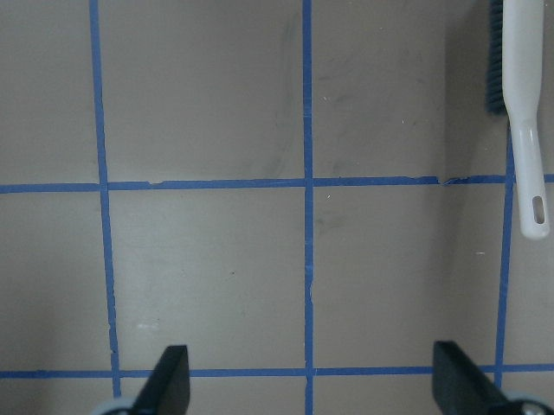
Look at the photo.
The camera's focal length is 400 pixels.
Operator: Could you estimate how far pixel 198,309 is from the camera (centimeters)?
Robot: 49.7 centimeters.
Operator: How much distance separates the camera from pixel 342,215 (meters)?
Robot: 0.482 meters.
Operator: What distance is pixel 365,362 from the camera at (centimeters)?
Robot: 50.4 centimeters.
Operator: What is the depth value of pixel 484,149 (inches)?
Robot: 18.5 inches.
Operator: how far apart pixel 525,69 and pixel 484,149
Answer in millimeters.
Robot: 97 millimeters.
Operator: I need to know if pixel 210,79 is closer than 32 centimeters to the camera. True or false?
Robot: False.
